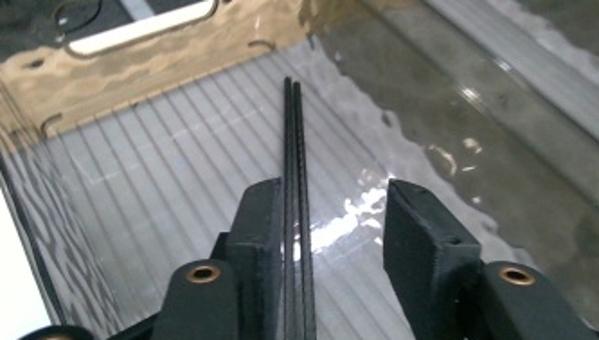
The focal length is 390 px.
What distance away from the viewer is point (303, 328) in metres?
0.167

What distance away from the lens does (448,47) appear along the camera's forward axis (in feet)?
0.582

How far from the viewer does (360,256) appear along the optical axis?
18.9 cm

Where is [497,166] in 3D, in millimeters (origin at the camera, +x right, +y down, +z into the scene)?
(78, -1, 153)

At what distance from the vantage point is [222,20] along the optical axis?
0.236m

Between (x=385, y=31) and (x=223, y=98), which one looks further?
(x=223, y=98)

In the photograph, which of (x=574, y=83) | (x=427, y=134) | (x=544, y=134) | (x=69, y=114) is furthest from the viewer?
(x=574, y=83)

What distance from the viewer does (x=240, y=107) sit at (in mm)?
233

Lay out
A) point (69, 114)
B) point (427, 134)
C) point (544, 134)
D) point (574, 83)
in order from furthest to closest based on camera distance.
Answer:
point (574, 83) → point (69, 114) → point (427, 134) → point (544, 134)

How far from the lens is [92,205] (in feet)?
0.633

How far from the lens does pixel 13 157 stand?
13.1cm

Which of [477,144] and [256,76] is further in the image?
[256,76]

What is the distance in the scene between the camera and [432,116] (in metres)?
0.171

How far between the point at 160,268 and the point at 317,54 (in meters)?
0.143

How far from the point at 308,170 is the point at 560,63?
0.686ft

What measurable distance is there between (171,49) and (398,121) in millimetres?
137

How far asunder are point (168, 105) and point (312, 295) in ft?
0.448

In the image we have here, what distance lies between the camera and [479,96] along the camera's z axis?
0.174m

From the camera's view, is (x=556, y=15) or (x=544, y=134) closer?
(x=544, y=134)

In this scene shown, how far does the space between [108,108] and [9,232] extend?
3.25 inches

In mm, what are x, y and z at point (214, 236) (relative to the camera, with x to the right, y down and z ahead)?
(-41, 32, 188)

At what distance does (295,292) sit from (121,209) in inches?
3.75

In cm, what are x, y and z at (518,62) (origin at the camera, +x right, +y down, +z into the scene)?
(15.7, -7.7, 28.0)
